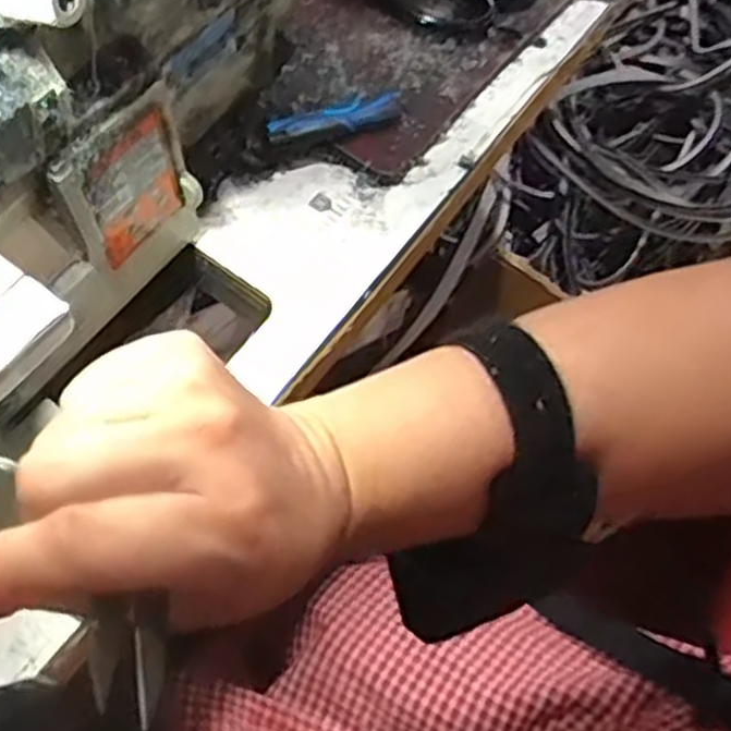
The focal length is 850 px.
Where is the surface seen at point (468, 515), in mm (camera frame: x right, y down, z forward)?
(30, 45, 287)

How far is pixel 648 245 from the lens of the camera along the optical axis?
0.848 meters

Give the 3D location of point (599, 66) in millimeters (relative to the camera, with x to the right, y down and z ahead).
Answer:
(229, -304, 866)

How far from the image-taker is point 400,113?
0.487m

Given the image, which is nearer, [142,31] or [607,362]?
[607,362]

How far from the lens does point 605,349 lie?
0.296 metres

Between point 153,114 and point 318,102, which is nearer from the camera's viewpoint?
point 153,114

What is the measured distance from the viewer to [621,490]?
0.303m

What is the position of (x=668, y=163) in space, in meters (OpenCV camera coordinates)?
(0.286, -0.203, 0.866)

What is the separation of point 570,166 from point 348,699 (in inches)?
21.33

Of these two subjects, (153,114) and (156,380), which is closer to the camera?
(156,380)

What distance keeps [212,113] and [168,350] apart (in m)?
0.253

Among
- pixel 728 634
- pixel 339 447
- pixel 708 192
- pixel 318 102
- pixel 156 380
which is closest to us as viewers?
pixel 156 380

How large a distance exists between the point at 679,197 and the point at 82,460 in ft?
2.391

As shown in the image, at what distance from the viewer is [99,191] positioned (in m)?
0.347

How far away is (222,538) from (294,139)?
307mm

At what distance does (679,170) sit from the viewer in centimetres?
84.5

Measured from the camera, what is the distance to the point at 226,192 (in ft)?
1.510

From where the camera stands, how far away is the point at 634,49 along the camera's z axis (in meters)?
0.906

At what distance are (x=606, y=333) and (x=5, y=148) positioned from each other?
22.2 centimetres

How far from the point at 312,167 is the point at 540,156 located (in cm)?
46.0

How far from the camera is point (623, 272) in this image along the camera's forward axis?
870 millimetres

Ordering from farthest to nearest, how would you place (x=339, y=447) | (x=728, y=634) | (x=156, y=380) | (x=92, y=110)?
(x=728, y=634) → (x=92, y=110) → (x=339, y=447) → (x=156, y=380)
